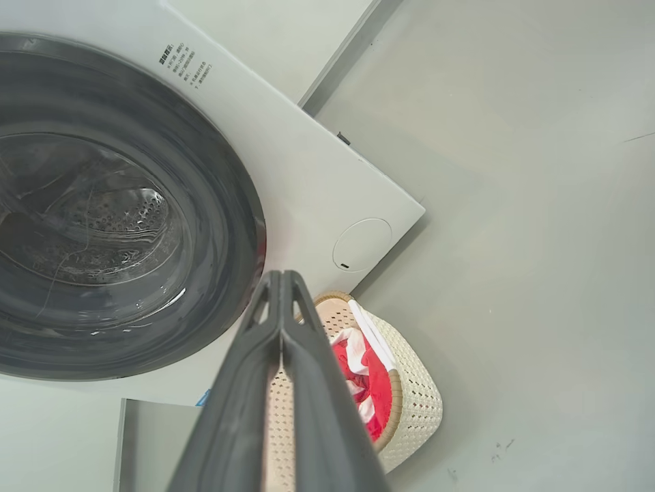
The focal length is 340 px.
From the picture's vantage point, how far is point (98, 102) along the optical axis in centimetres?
33.2

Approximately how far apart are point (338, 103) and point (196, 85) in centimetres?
75.9

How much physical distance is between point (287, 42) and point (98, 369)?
912 mm

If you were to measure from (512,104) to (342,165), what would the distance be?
1.027 feet

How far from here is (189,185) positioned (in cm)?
42.2

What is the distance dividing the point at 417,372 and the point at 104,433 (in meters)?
1.113

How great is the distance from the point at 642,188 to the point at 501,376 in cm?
26.7

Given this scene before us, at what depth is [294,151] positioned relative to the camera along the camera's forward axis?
45.6 centimetres

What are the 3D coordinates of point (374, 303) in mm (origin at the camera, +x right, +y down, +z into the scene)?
(86, 107, 633)

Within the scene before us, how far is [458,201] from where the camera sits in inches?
23.18

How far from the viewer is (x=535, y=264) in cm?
45.7

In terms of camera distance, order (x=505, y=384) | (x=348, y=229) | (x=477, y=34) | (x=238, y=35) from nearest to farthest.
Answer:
(x=505, y=384) → (x=348, y=229) → (x=477, y=34) → (x=238, y=35)

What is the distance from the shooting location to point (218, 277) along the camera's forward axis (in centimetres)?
48.6

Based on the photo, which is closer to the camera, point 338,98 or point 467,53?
point 467,53

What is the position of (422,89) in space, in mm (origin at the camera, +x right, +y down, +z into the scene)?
(205, -337, 781)

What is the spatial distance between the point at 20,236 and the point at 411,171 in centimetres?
66.1

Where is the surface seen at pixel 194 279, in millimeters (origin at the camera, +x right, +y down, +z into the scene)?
(-199, 50, 490)

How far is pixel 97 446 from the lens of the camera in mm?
967

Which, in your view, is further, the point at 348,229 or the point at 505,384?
the point at 348,229

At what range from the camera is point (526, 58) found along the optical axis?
605mm

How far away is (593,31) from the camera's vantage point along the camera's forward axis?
53.1cm

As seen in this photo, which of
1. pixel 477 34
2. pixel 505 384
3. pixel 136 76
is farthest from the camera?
pixel 477 34

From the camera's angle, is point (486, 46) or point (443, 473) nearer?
point (443, 473)
